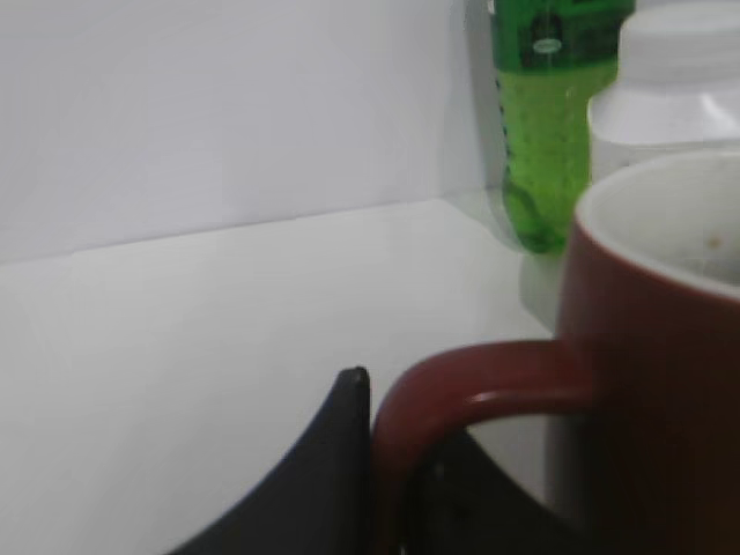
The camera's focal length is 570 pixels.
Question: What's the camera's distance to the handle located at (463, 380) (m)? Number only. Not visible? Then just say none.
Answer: 0.081

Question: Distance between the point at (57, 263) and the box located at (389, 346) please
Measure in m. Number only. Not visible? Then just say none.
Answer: none

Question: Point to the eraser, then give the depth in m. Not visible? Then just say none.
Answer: none

